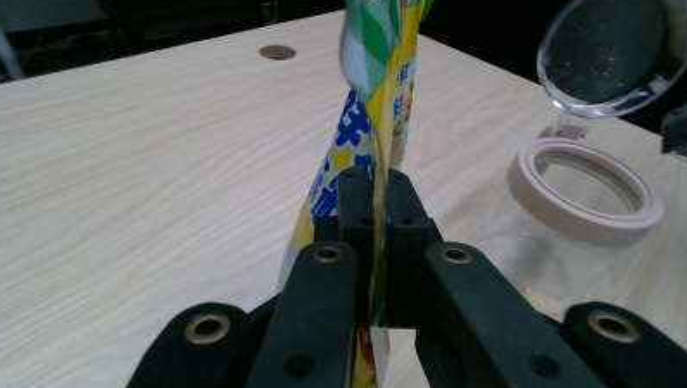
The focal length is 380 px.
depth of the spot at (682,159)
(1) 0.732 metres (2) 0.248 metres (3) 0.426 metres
3
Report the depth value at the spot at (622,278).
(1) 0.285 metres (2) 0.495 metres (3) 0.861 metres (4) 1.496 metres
1
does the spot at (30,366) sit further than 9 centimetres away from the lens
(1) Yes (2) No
1
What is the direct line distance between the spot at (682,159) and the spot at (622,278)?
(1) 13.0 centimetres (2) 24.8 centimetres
2
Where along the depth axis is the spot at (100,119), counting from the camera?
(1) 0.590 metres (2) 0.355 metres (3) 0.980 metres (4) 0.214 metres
2
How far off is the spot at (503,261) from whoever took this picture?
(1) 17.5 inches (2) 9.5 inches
2
